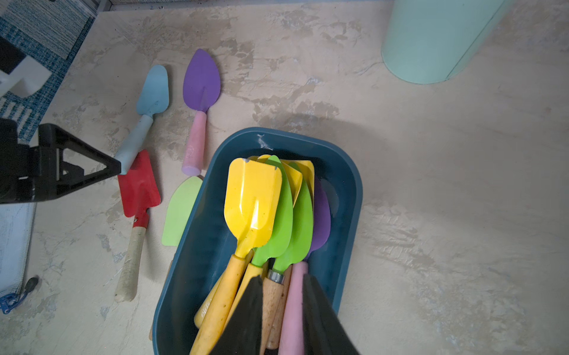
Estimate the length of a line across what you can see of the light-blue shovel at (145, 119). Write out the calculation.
Physical size ≈ 19.1 cm
Endpoints: (124, 174), (165, 70)
Size in the image = sqrt((165 - 124)^2 + (174 - 70)^2) = 112 px
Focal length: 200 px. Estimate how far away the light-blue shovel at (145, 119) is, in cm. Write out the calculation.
Depth = focal length * physical size / size in the image = 200 * 19.1 / 112 = 34.1 cm
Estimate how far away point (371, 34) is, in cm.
30.0
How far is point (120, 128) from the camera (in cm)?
38.3
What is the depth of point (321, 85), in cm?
29.8
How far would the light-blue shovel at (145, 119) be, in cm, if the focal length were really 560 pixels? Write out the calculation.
Depth = focal length * physical size / size in the image = 560 * 19.1 / 112 = 95.5 cm
